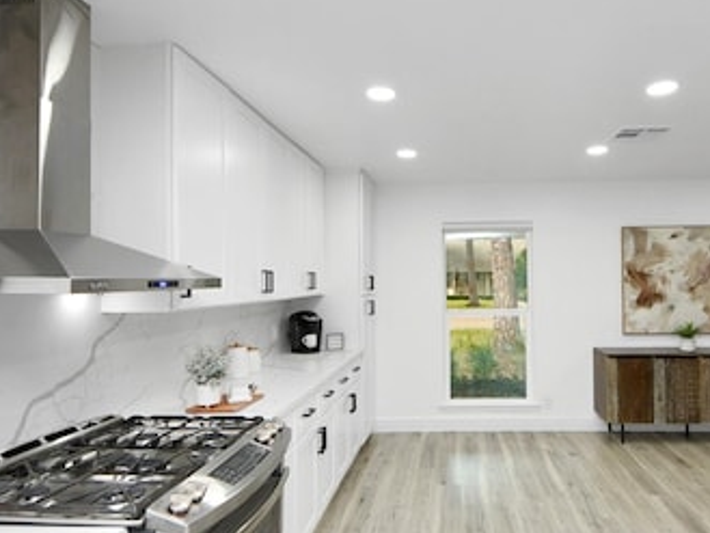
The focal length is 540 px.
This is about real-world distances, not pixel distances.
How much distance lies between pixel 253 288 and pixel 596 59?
6.64 ft

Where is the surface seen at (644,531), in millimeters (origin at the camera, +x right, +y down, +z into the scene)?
(1707, 1564, 2895)

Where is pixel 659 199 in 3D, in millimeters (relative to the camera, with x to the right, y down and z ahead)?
(3019, -660, 4878)

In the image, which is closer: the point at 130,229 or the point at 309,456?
the point at 130,229

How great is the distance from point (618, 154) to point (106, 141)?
3.38 metres

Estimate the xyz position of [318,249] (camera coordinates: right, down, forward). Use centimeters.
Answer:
(-25, -14, 448)

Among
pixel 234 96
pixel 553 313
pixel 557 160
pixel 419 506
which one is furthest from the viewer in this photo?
pixel 553 313

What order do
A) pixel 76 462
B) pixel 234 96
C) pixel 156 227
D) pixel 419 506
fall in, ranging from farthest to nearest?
pixel 419 506, pixel 234 96, pixel 156 227, pixel 76 462

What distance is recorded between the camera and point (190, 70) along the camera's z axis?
2394mm

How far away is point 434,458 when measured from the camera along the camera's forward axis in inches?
174

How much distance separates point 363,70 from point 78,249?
1.37 meters

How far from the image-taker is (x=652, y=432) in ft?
15.4

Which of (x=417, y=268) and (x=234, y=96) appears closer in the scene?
(x=234, y=96)

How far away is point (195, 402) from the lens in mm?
2816

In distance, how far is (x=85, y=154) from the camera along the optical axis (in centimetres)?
191

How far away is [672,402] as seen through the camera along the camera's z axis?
14.3ft

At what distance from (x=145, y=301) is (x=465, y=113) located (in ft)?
6.22

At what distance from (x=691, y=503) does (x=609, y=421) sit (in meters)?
1.39

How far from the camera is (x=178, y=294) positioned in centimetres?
227

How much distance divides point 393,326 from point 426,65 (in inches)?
132

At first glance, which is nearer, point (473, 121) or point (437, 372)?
point (473, 121)

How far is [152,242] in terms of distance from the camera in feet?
7.29

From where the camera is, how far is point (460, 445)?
4731 millimetres
